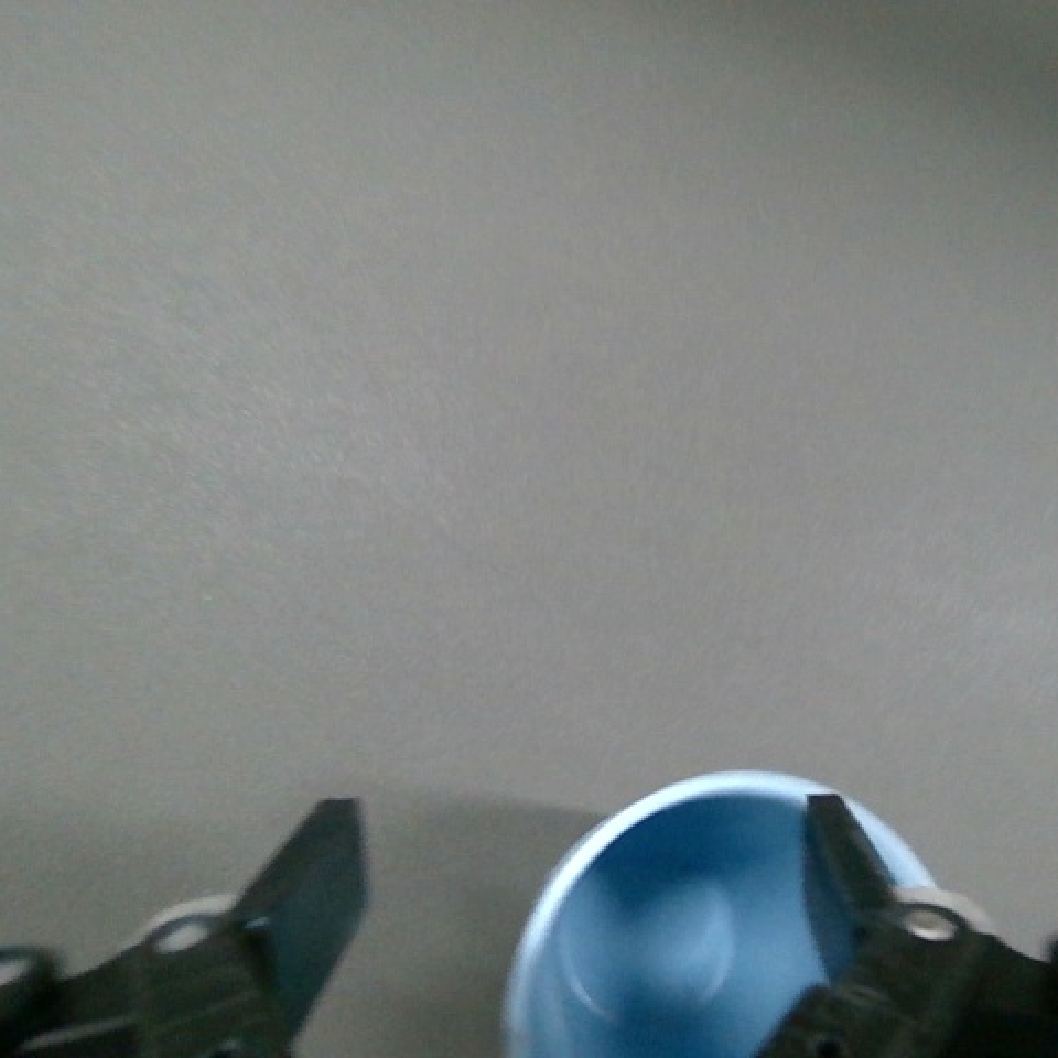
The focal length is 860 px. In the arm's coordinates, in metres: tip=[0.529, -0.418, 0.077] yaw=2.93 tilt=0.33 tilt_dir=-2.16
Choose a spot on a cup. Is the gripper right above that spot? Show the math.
Cup: at (677, 937)
Spot straight below the gripper: (570, 817)
Offset right in the picture: about 0.029 m
Offset up in the picture: about -0.033 m
Picture right, in the arm's axes = (cos(yaw), sin(yaw)) = (cos(2.93), sin(2.93)) = (-0.978, 0.210)
Picture up, in the arm's axes = (-sin(yaw), cos(yaw)) = (-0.210, -0.978)
Move = offset right * picture right + offset up * picture up = 0.029 * (-0.978, 0.210) + (-0.033) * (-0.210, -0.978) = (-0.021, 0.038) m
Goal = tip + move = (0.529, -0.418) + (-0.021, 0.038) = (0.508, -0.380) m
Distance to move = sqrt((-0.021)^2 + 0.038^2) = 0.043 m
Lined up (within 0.02 m)? 0.043 >= 0.02, so no
